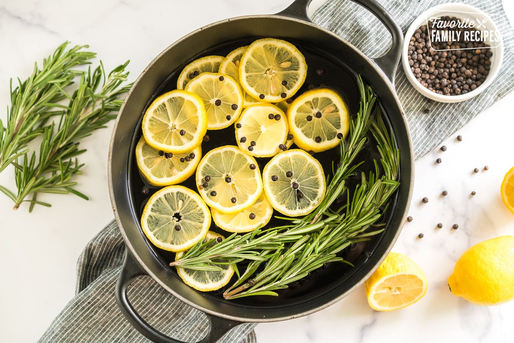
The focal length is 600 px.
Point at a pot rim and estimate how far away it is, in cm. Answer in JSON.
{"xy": [403, 163], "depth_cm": 51.2}
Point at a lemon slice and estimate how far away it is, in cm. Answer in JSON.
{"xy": [175, 218], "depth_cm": 51.5}
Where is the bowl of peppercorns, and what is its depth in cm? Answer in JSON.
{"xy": [452, 52], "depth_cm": 55.0}
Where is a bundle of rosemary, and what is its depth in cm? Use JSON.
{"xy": [314, 227], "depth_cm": 49.9}
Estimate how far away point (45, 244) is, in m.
0.57
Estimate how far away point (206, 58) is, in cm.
53.2
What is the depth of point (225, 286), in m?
0.53
